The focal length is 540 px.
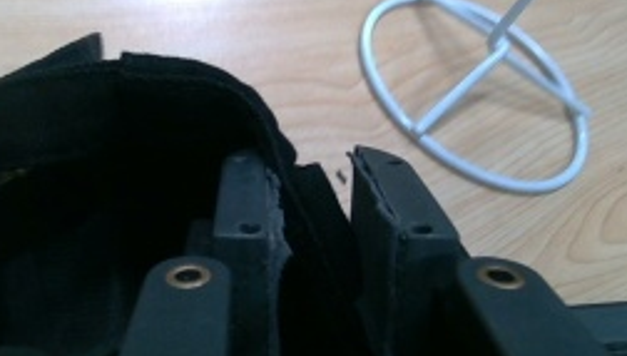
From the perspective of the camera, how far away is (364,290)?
89 mm

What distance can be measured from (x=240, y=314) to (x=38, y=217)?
7.6 cm

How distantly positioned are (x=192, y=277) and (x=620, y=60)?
39.3 cm

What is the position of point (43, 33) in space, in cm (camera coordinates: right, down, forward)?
(-11.1, -6.0, 21.0)

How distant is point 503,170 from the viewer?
273 millimetres

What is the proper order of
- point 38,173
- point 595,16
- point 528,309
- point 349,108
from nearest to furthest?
point 528,309 → point 38,173 → point 349,108 → point 595,16

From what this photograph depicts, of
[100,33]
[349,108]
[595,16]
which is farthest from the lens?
[595,16]

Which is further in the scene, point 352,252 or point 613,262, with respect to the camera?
point 613,262

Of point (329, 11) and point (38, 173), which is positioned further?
point (329, 11)

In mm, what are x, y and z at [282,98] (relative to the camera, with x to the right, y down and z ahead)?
(-14, -36, 242)

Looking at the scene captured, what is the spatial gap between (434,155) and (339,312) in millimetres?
182

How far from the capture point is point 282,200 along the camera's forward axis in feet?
0.311

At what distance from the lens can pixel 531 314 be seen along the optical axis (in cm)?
6.4

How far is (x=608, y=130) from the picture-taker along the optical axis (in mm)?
329

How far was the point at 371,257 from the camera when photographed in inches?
3.40

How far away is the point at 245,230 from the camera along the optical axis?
79 mm

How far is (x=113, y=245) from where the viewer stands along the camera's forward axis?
13.9 centimetres

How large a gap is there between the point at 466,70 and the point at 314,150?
123mm

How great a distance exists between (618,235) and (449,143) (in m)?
0.095

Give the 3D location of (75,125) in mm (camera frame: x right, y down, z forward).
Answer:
(-52, -12, 114)

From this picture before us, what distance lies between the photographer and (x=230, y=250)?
0.076 m

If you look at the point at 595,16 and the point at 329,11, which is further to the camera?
the point at 595,16
